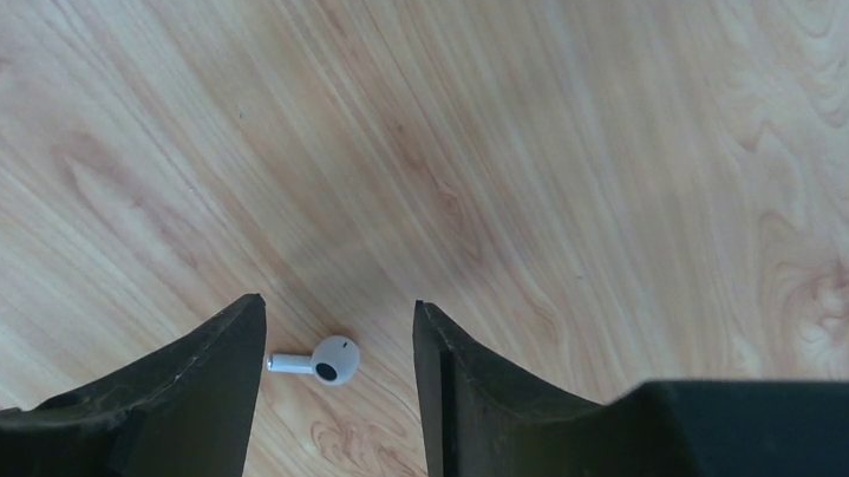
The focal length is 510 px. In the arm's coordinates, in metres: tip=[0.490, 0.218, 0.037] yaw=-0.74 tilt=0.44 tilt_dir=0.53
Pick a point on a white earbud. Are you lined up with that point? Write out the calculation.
White earbud: at (330, 364)
Where the gripper would land: (332, 277)
Error right in the picture ≈ -0.003 m
Error up in the picture ≈ -0.023 m
Picture right, in the arm's axes = (cos(yaw), sin(yaw)) = (cos(-0.74), sin(-0.74)) = (0.738, -0.674)
Picture up, in the arm's axes = (-sin(yaw), cos(yaw)) = (0.674, 0.738)
Move = error right * picture right + error up * picture up = -0.003 * (0.738, -0.674) + (-0.023) * (0.674, 0.738) = (-0.018, -0.015) m
Target = tip + move = (0.490, 0.218) + (-0.018, -0.015) = (0.472, 0.203) m
Distance to move = sqrt((-0.018)^2 + (-0.015)^2) = 0.023 m
Lined up (within 0.02 m)? 0.023 >= 0.02, so no
